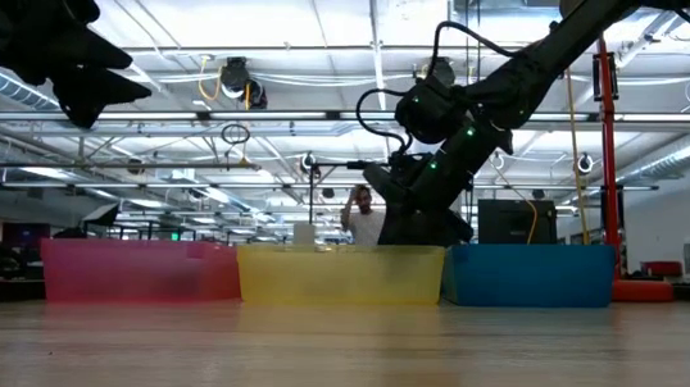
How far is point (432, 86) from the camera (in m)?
0.54
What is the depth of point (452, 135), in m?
0.52
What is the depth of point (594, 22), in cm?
47.0
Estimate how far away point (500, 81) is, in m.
0.48
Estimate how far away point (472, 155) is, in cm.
50.4
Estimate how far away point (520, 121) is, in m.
0.52
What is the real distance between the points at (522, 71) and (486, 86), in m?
0.04
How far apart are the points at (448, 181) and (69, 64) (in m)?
0.41
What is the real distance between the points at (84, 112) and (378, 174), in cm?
31.0
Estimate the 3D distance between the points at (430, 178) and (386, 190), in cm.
7.2
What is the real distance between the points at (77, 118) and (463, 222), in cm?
45.9
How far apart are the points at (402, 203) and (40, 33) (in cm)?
36.2
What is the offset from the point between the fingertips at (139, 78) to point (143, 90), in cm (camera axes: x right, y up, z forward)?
-0.8, -0.4, 2.0
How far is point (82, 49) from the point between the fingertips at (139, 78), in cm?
4.7
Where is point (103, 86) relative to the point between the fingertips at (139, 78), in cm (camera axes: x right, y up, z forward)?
-4.7, -0.1, 1.8
